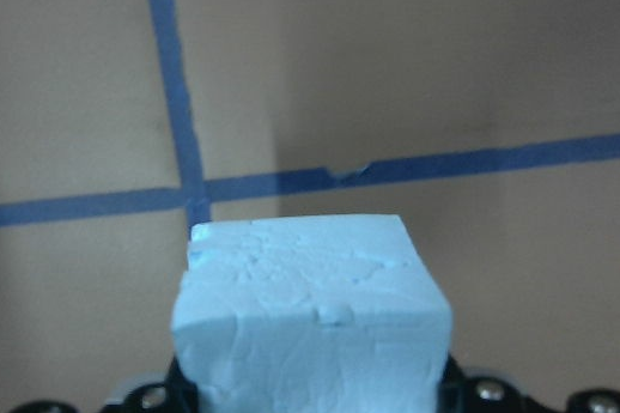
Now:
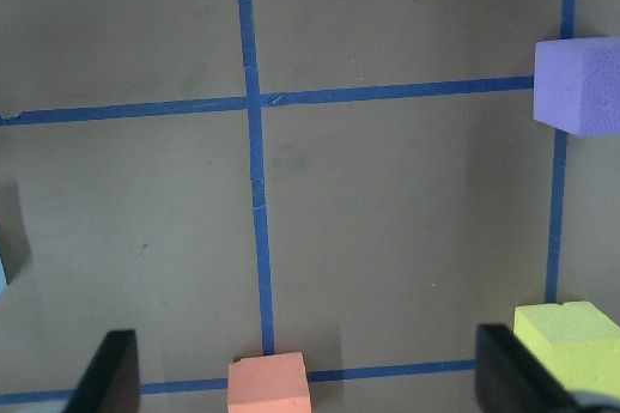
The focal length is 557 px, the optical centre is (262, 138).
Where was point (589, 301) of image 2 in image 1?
out of view
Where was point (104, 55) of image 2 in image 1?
[543, 43]
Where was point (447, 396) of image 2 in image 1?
out of view
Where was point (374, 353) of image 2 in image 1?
out of view
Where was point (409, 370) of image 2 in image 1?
out of view
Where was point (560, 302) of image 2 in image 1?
out of view
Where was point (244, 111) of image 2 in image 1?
out of view
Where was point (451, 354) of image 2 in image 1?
out of view
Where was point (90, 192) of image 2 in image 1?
[491, 306]
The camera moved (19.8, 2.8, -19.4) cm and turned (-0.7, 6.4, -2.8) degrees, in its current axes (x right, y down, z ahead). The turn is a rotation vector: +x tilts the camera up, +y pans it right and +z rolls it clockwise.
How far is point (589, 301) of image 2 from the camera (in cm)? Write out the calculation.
Same point in image 1: out of view, so can't triangulate
Estimated depth ≈ 46.4 cm
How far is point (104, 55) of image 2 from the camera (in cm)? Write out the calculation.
Same point in image 1: (543, 43)
Lens distortion: small
Without the rotation = (543, 43) rotated by (0.7, -6.4, 2.8) degrees = (473, 52)
Shift in x = 473 - 104 = 369 px
Pixels from centre = 473 - 262 = 211 px
Depth = (focal length × move right - pixels from centre × move ahead) / shift = (557 × 19.8 - 211 × (-19.4)) / 369 = (11028.6 - (-4093.4)) / 369 = 15122 / 369 = 41.0 cm
